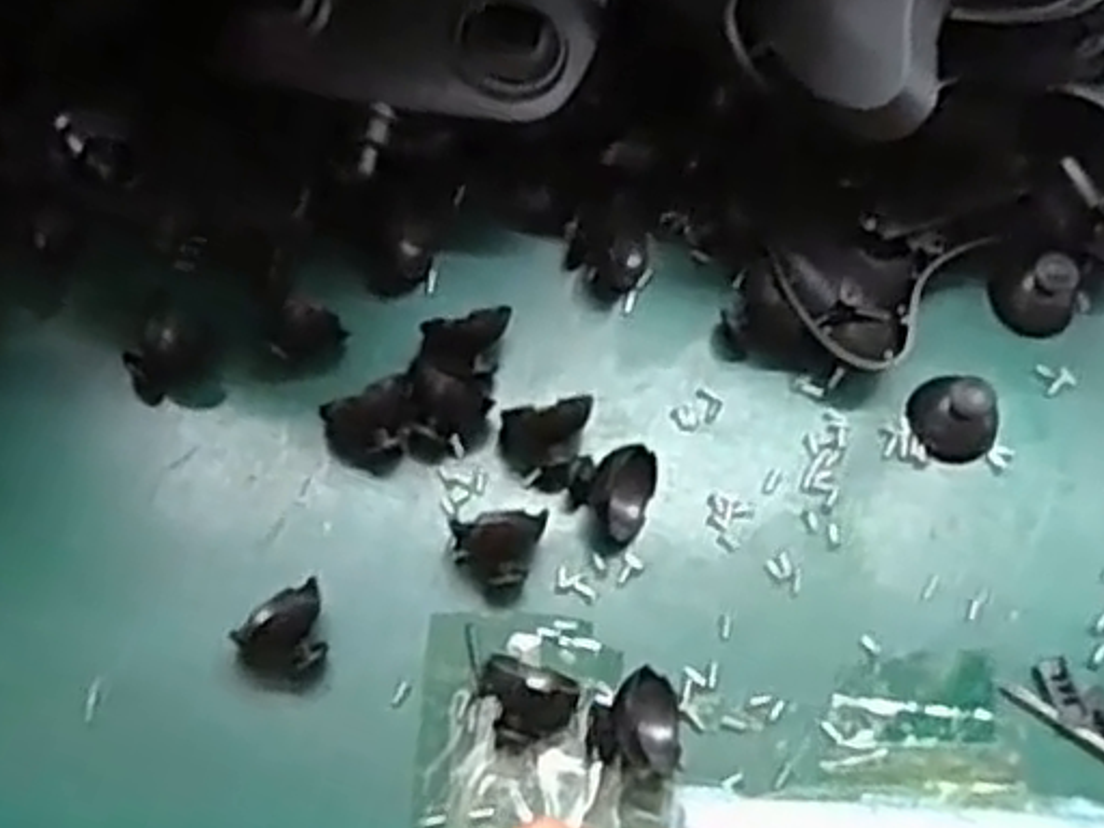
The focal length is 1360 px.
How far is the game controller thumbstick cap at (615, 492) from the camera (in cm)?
38.4
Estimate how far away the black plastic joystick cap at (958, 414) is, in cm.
39.6
